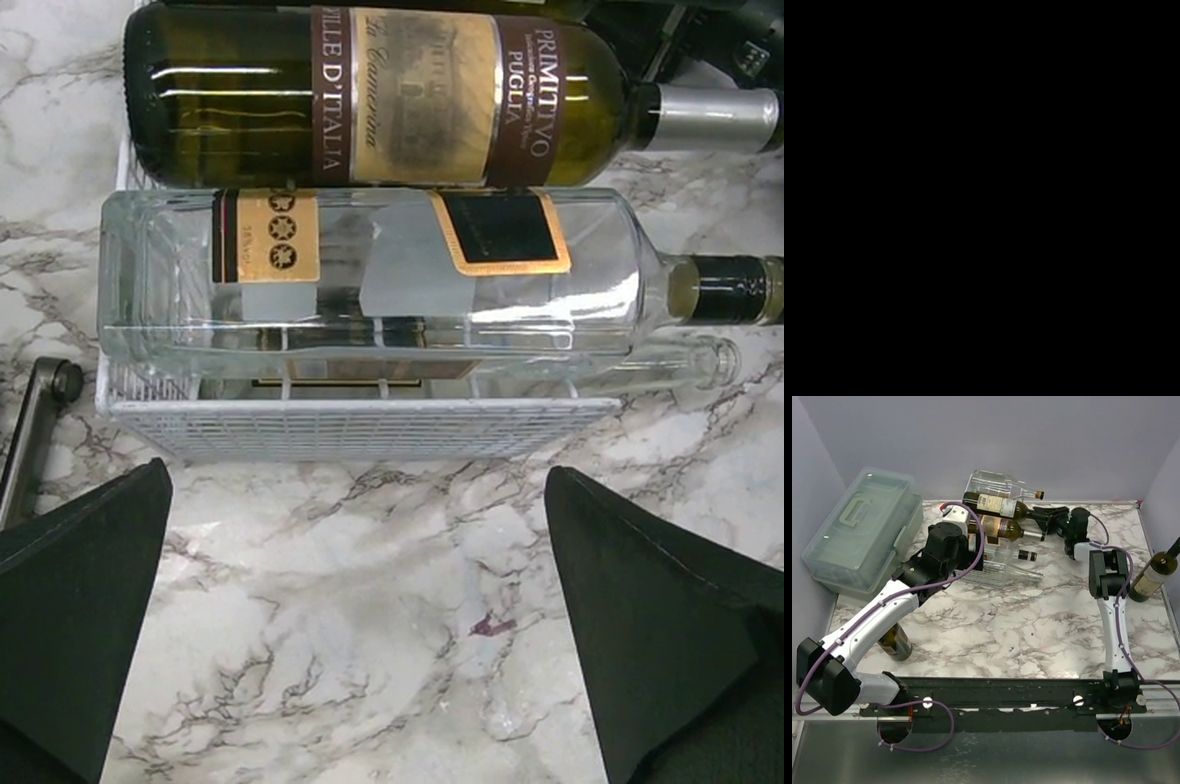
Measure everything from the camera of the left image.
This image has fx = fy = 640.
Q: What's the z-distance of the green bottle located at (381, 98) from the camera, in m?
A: Estimated at 0.247 m.
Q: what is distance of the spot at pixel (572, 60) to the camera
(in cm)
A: Around 25.8 cm.
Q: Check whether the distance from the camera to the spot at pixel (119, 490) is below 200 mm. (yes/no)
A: Yes.
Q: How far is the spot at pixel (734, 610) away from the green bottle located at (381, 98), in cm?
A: That's roughly 22.8 cm.
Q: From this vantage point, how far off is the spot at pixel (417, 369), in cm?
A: About 24.5 cm.
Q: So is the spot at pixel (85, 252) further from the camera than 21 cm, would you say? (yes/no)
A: Yes.
